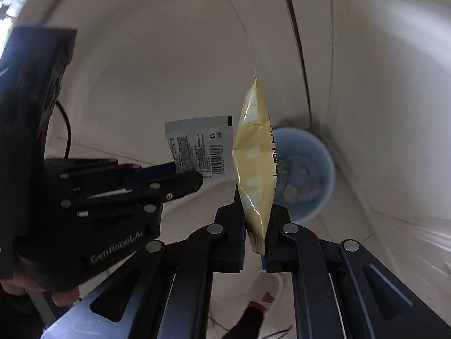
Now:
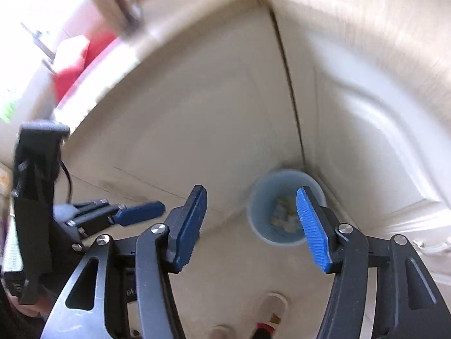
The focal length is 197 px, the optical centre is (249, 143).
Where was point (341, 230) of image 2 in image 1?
on the gripper
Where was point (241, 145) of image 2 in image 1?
[219, 93]
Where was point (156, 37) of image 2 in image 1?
out of view
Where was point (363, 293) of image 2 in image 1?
on the gripper
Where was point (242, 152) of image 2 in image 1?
[222, 104]
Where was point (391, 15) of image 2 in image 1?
out of view
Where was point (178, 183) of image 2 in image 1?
[139, 148]
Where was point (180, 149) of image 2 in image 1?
[124, 106]
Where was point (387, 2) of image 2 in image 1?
out of view
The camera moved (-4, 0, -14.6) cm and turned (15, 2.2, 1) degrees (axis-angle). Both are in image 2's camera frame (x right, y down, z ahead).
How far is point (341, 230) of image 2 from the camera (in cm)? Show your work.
Same point in image 1: it moves with the camera, so can't triangulate
Depth by eye ≈ 6.9 cm
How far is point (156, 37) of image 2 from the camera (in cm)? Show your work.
Same point in image 1: out of view, so can't triangulate
Depth by eye ≈ 21.4 cm
